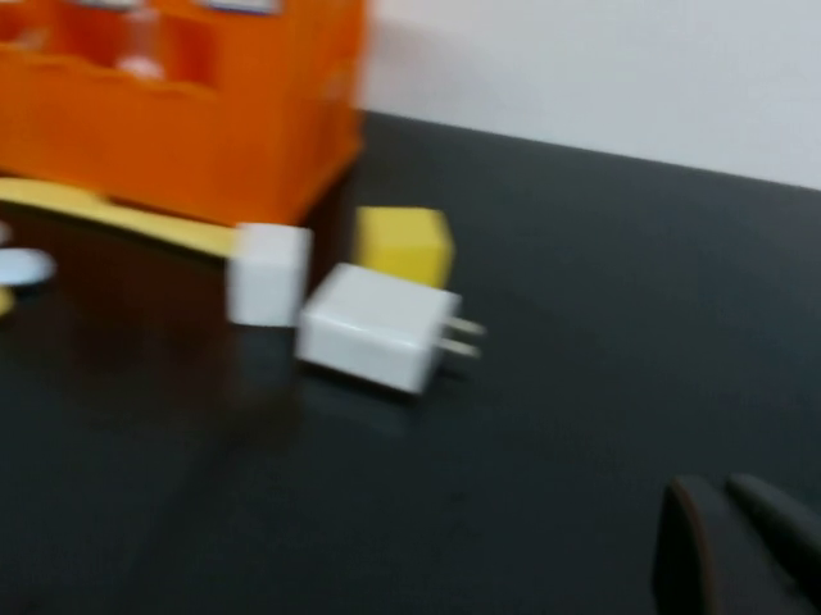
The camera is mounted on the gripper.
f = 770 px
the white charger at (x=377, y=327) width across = 4.8 cm
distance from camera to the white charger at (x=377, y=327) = 31.4 cm
